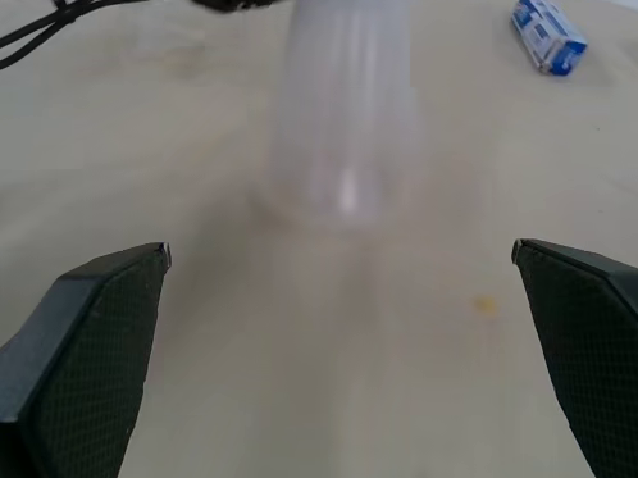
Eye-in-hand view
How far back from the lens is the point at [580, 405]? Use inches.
about 3.1 in
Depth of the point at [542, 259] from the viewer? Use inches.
about 3.6 in
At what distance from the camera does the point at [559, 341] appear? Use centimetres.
about 8.6 cm
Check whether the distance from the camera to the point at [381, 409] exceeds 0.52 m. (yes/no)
no
